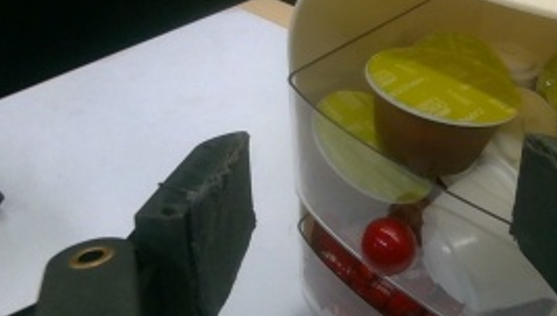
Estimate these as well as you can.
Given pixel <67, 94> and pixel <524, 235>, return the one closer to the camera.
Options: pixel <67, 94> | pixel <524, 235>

pixel <524, 235>

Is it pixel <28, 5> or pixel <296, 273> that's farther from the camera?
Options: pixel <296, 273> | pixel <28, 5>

pixel <28, 5>

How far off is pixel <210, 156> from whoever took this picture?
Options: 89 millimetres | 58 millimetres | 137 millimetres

89 millimetres

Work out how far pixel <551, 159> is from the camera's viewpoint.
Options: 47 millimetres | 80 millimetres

80 millimetres

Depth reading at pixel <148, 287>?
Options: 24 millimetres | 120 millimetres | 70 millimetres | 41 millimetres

70 millimetres

